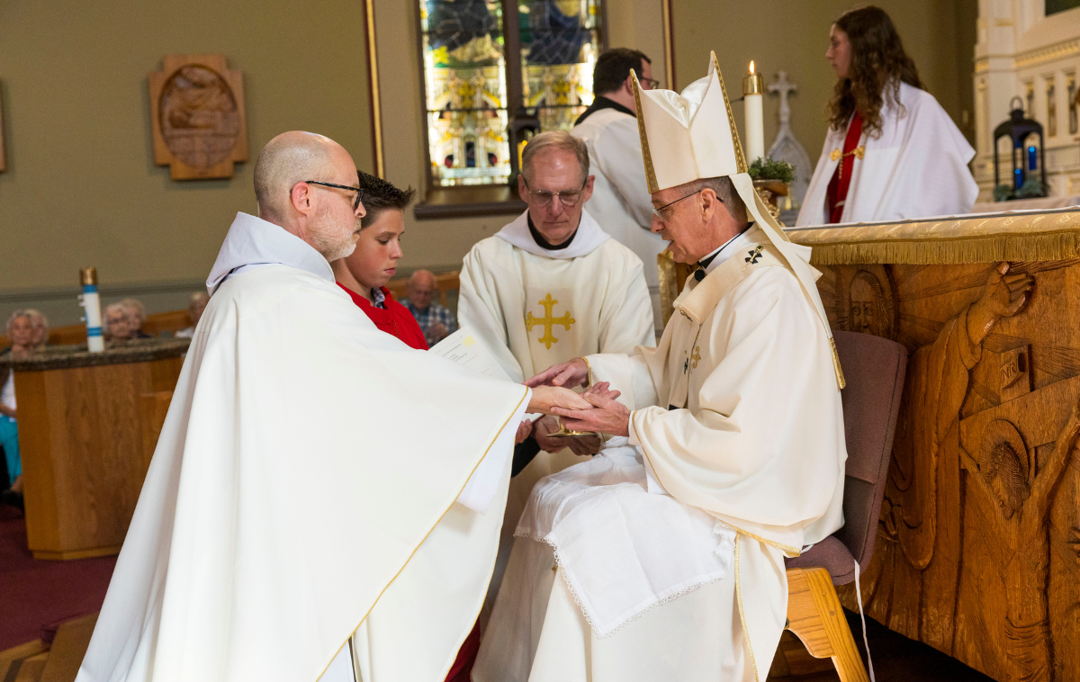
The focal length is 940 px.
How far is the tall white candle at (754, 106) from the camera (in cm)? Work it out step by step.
Opposite edges: (751, 61), (753, 162)
Actual span ≈ 35.2 cm
Span in pixels = √((753 − 751)² + (162 − 61)²) = 101 px
Distance from the camera = focal length × actual span ÷ span in pixels = 940 × 35.2 ÷ 101 = 327.6 cm
